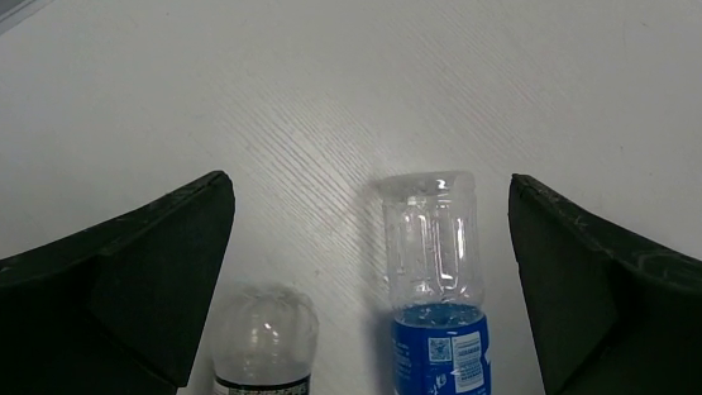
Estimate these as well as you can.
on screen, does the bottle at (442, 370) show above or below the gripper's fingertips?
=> below
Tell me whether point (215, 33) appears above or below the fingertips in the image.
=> above
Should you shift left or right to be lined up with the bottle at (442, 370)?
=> right
